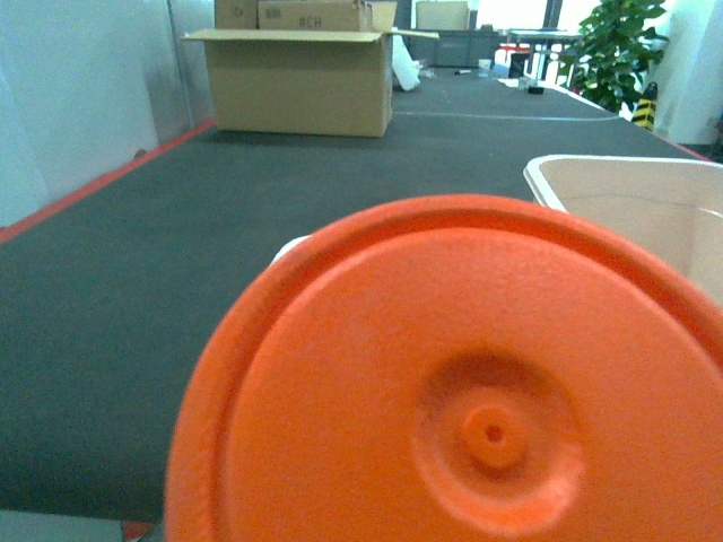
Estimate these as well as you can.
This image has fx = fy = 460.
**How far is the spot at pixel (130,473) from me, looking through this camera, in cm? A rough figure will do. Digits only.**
34

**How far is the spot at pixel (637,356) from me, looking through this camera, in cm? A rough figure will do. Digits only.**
7

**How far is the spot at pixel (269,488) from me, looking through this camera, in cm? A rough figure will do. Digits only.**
7

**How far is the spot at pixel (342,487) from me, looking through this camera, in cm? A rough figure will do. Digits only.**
7

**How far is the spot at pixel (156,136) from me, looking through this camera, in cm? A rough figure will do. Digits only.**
113

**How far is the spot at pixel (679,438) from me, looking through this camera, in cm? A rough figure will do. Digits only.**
7

